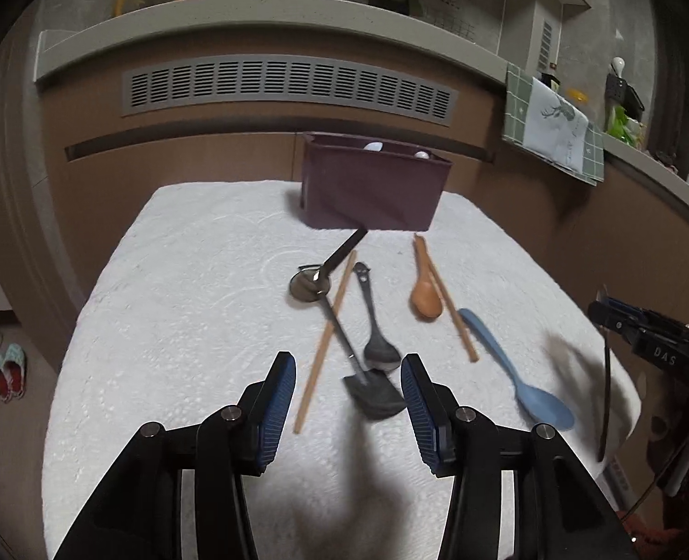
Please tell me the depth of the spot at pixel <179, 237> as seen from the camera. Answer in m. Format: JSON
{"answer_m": 0.286}
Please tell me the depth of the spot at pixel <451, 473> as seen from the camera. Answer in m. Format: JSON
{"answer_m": 0.063}
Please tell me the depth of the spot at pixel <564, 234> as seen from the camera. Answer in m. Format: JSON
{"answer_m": 0.719}
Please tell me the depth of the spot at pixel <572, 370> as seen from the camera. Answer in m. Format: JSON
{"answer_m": 0.210}
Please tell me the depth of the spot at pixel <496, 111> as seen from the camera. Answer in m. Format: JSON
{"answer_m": 0.460}
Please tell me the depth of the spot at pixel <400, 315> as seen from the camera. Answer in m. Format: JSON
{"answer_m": 0.244}
